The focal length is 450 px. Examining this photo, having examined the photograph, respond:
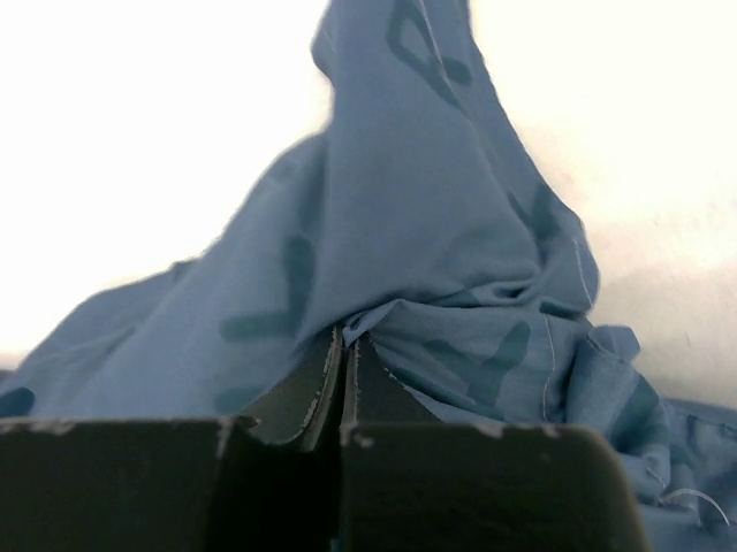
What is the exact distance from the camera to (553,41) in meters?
0.269

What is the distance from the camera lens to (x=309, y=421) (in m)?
0.075

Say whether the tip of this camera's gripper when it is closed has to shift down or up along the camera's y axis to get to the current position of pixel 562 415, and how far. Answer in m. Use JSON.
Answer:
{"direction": "down", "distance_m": 0.047}

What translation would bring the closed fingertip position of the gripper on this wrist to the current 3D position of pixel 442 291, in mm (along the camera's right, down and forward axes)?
(37, -13, 43)

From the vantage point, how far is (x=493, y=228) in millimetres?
206

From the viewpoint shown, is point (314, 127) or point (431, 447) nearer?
point (431, 447)

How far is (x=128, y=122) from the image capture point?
28.6 cm

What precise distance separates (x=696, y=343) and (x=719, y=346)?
0.049ft

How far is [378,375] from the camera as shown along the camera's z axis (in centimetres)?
9.9

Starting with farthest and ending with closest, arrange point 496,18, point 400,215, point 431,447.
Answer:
point 496,18 → point 400,215 → point 431,447

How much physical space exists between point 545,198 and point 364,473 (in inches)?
9.75

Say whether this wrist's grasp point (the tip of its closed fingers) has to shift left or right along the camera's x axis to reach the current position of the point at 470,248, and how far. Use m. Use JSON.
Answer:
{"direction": "right", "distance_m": 0.051}

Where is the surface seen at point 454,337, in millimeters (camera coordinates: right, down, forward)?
(36, 23, 186)

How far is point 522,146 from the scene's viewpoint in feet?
0.826

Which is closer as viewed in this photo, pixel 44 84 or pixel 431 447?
pixel 431 447

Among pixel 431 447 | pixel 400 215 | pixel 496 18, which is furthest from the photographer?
pixel 496 18

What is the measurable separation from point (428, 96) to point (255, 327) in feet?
0.421

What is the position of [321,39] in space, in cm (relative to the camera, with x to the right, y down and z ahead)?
(-2.5, -13.7, 25.4)

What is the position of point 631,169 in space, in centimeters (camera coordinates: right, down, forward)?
(16.4, -6.9, 27.7)

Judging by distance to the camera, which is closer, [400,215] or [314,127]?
[400,215]

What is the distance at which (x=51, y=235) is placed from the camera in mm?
298

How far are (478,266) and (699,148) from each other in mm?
185

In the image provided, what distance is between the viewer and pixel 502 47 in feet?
0.887

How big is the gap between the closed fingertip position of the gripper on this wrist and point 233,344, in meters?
0.051

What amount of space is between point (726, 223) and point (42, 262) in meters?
0.444

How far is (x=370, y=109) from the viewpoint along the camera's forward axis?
193 mm

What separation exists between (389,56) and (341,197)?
76 mm
